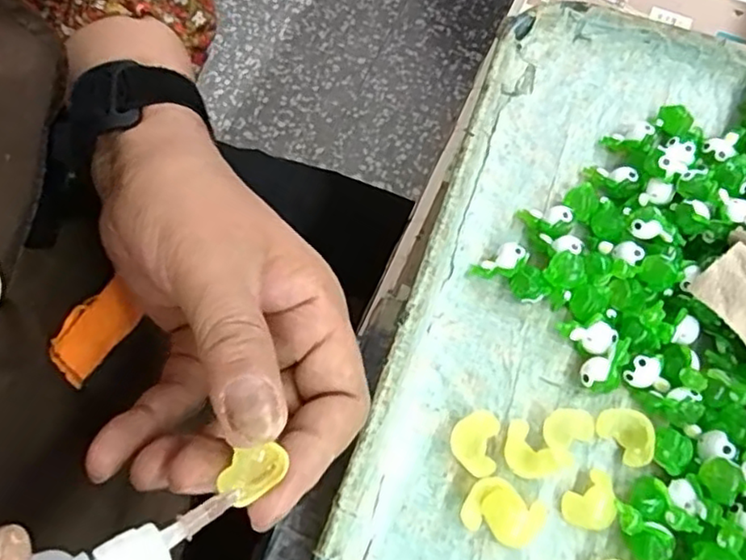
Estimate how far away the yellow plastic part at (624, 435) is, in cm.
25.8
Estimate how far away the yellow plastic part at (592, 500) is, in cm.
24.7
